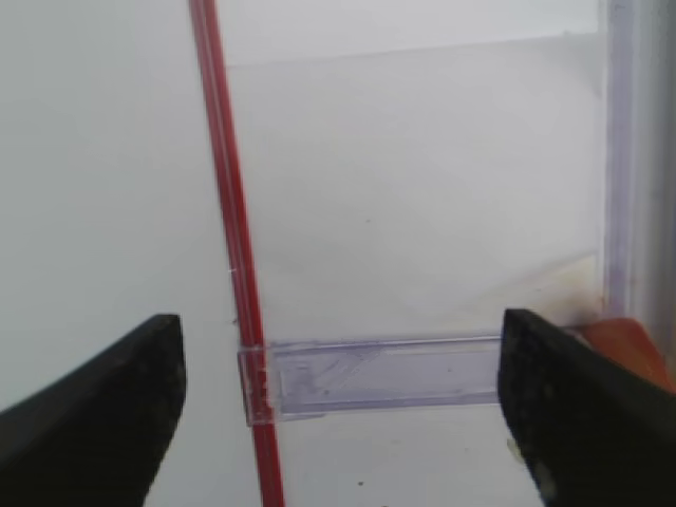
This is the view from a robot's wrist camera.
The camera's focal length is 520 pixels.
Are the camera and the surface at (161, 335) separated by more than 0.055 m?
yep
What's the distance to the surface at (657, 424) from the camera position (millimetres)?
70
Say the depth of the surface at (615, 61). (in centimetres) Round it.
21
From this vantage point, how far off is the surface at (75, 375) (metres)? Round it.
0.09
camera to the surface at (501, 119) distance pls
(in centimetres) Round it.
22
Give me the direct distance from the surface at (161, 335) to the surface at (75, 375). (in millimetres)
20
